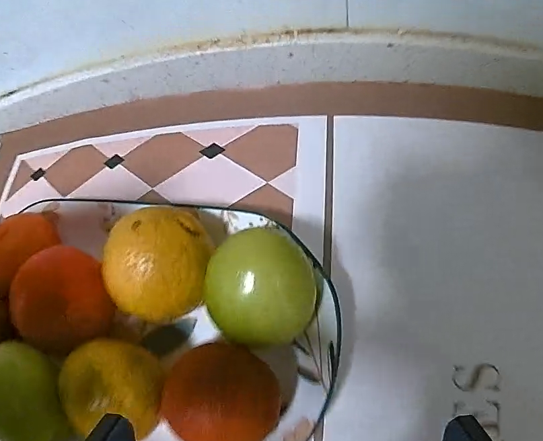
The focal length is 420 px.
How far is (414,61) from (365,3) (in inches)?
2.32

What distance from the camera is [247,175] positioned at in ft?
0.936

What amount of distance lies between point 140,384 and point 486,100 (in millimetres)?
308

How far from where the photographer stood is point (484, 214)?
24.4 centimetres

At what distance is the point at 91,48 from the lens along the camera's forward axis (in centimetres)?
30.0

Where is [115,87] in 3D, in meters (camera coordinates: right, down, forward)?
(-0.131, -0.119, 0.326)

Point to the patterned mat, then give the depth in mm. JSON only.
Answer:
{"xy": [425, 319], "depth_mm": 220}

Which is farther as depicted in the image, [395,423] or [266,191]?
[266,191]

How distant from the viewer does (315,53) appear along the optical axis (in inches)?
11.42

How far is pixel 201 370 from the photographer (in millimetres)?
171

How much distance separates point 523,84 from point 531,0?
0.078 meters

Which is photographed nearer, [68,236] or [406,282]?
[406,282]

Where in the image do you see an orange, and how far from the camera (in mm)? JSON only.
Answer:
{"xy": [221, 398], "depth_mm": 163}

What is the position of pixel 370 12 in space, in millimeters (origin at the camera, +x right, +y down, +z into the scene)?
(67, -152, 265)

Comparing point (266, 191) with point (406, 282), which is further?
point (266, 191)

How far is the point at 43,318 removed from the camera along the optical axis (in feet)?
0.638

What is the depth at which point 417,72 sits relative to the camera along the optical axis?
293 mm

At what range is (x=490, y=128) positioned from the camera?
0.903 ft

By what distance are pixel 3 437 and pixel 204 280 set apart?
0.140 meters
